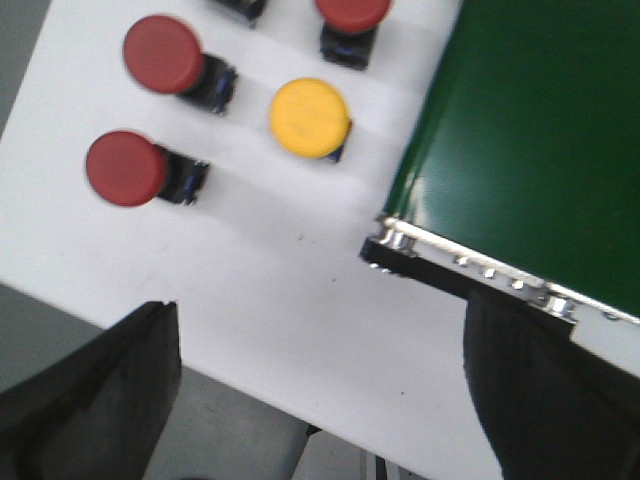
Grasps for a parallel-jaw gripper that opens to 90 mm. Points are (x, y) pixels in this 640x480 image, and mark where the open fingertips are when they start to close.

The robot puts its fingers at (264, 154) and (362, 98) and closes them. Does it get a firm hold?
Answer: Yes

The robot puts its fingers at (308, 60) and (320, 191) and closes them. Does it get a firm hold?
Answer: Yes

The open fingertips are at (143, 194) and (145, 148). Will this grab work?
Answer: No

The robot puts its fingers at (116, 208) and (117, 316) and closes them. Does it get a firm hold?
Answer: No

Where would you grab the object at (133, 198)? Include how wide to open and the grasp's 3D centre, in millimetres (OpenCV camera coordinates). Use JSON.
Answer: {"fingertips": [[144, 226], [152, 116]], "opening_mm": 59, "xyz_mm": [-93, -26, 266]}

